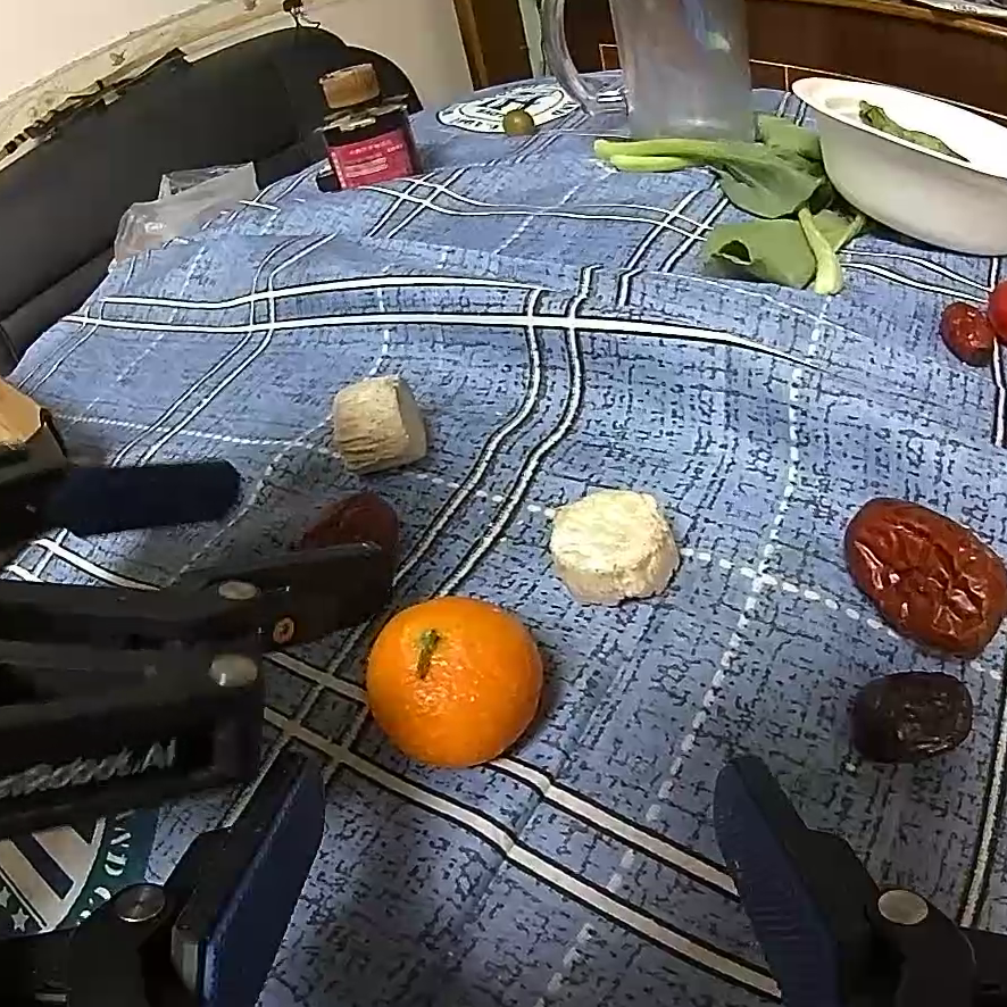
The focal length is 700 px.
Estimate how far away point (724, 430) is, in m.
0.189
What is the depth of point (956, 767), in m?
0.122
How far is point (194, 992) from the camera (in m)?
0.063
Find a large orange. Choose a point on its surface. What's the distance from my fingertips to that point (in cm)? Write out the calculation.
Where the fingertips would meet: at (521, 771), depth ~ 12.9 cm
Large orange: at (456, 683), depth ~ 12.9 cm
Ahead = object depth - fingertip depth = 12.9 - 12.9 = 0.0 cm
Right of the fingertips ~ -1.2 cm
Down from the fingertips ~ -1.7 cm
Straight-line distance = sqrt(ahead**2 + right**2 + down**2) = sqrt(0.0**2 + (-1.2)**2 + (-1.7)**2) = 2.1 cm
